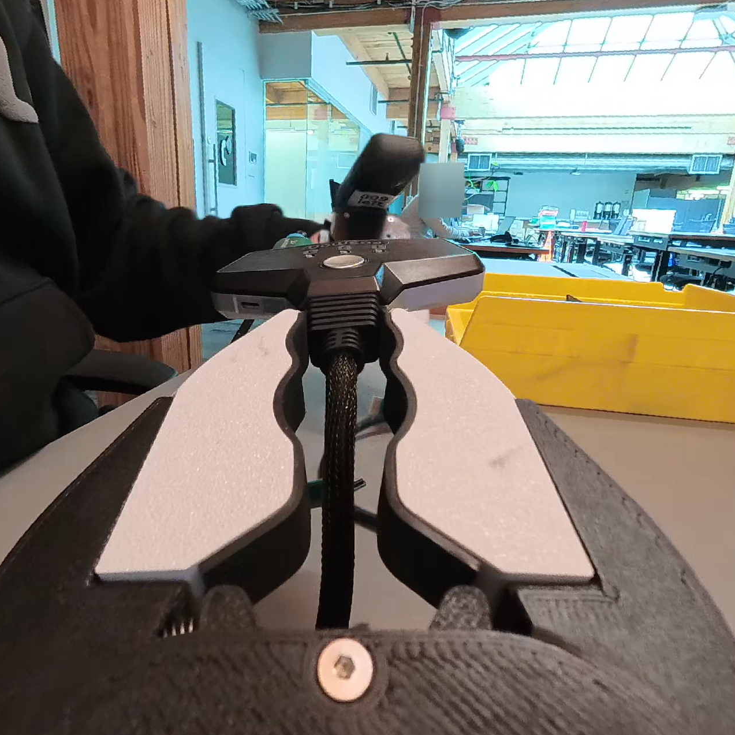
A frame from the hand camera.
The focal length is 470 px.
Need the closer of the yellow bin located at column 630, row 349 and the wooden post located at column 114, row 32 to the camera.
yellow bin
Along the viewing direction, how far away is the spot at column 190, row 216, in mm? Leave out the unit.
449
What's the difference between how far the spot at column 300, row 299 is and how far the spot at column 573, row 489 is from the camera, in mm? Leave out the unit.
76
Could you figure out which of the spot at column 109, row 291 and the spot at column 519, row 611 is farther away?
spot at column 109, row 291
